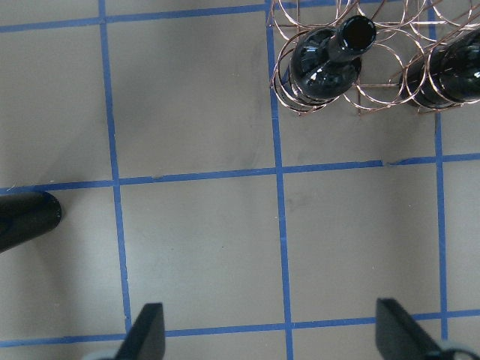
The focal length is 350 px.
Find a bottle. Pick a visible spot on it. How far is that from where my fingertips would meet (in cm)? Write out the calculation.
Where the fingertips would meet: pixel (267, 308), depth ≈ 16.0 cm
Bottle: pixel (325, 63), depth ≈ 32.6 cm
Forward = object depth - fingertip depth = 32.6 - 16.0 = 16.6 cm
Right of the fingertips ≈ 6.6 cm
Down from the fingertips ≈ -16.8 cm
Distance = √(forward² + right² + down²) = √(16.6² + 6.6² + (-16.8)²) = 24.5 cm
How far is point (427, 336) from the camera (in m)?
0.114
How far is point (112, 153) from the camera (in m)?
0.516
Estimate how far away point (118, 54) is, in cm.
50.6
